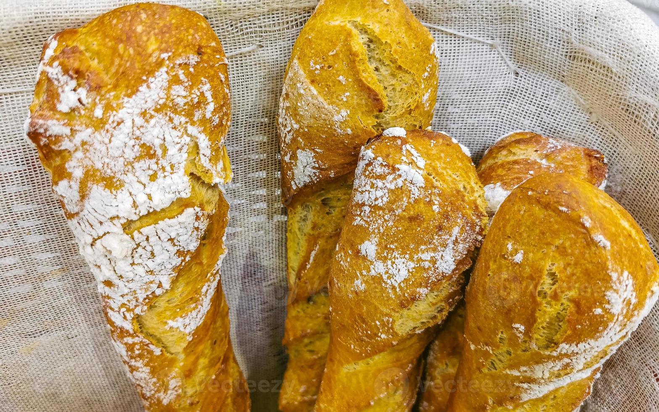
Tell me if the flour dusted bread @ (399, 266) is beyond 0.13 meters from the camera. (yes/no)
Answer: yes
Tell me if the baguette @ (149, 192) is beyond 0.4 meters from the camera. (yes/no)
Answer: no
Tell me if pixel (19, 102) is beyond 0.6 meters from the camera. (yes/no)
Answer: no
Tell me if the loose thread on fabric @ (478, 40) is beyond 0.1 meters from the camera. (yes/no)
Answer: yes
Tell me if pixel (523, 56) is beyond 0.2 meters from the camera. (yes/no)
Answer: yes
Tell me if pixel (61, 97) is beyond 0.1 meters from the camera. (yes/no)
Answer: yes
